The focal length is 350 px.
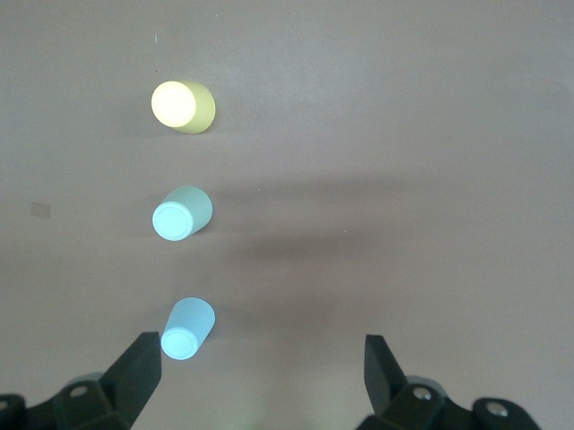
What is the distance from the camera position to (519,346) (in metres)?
0.622

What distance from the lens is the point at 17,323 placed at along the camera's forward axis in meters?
0.604

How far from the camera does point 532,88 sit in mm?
512

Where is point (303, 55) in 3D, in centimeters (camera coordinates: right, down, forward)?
(2.1, -23.2, 49.9)

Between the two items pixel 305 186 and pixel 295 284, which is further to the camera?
pixel 295 284

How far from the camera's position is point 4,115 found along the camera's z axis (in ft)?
1.692

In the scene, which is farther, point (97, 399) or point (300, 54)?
point (300, 54)

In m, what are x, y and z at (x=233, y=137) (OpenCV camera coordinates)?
(-0.084, -0.120, 0.527)

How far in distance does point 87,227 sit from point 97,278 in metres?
0.089

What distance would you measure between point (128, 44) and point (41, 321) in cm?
49.0

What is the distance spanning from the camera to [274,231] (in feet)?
1.851

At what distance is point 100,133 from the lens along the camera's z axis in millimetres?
524

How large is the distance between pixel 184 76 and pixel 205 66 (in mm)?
35

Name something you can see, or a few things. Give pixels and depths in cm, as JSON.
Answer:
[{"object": "blue cup", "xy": [186, 329], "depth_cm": 51.7}]

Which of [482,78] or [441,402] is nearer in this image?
[441,402]

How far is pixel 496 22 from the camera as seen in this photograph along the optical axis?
49.0 centimetres

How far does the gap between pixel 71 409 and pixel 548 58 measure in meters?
0.662

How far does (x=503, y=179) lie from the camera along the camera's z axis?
1.789ft
